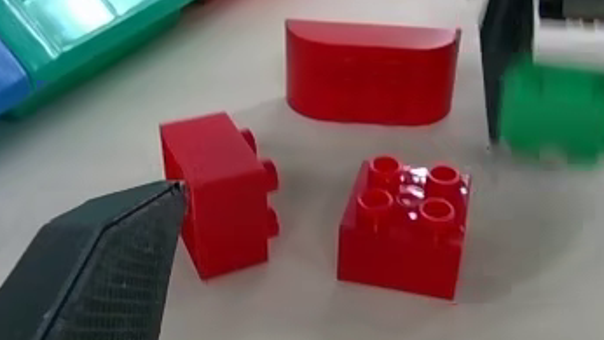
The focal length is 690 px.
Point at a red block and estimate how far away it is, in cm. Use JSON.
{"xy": [229, 224], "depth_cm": 17.7}
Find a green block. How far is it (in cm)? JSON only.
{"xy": [559, 110], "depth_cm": 20.1}
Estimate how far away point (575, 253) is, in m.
0.19
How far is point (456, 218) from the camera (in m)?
0.18
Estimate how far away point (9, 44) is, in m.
0.21
